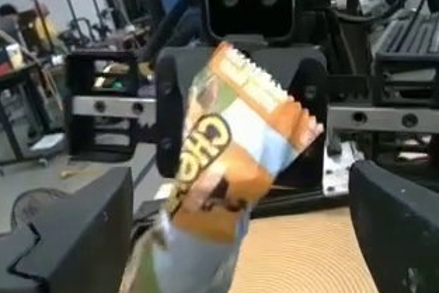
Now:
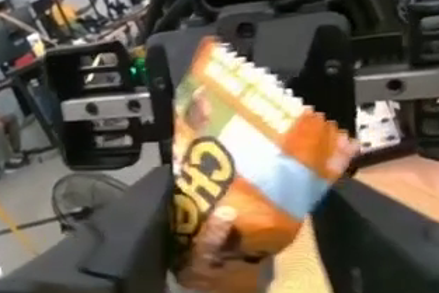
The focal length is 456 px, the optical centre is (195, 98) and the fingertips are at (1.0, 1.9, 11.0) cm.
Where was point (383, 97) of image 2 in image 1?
[349, 130]
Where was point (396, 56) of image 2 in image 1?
[361, 96]
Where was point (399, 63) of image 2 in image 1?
[363, 102]
